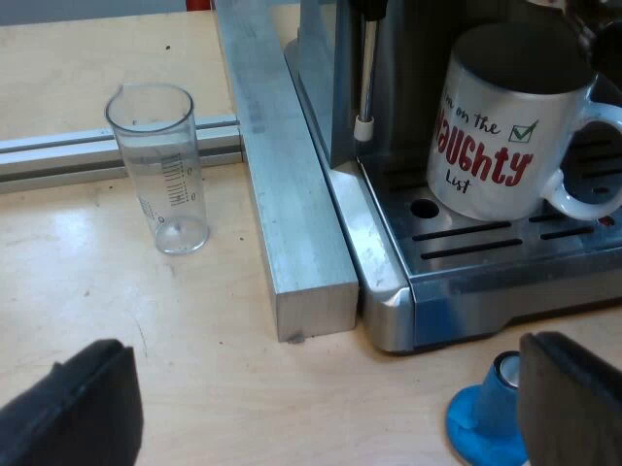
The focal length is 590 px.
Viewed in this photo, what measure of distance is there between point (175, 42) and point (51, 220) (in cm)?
26.4

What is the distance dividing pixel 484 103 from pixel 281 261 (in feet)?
0.48

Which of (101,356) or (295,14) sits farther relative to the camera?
(295,14)

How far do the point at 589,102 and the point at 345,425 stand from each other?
0.23 m

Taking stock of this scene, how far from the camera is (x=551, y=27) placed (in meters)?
0.33

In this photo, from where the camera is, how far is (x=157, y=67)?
1.922ft

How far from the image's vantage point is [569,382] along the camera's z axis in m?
0.10

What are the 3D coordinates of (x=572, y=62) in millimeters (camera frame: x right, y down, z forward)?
(139, -102, 326)

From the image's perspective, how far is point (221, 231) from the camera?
0.44m

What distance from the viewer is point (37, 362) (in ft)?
1.20

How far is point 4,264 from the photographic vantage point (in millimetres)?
418

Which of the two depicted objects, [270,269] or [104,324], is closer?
[270,269]

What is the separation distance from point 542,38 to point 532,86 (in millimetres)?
34

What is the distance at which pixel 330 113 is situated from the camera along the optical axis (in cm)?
39.0

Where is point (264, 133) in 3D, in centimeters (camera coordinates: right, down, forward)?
(-4.0, -8.6, 44.1)

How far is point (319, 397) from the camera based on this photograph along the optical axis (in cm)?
35.3

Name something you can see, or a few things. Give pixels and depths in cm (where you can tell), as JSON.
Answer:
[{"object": "white mug", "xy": [510, 131], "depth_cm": 32.5}, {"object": "blue tamper", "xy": [486, 417], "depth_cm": 31.2}, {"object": "steam wand", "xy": [366, 87], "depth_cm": 36.4}, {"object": "thick aluminium bar", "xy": [282, 194], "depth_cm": 39.6}, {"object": "clear measuring glass", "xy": [160, 165]}]

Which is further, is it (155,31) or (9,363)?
(155,31)
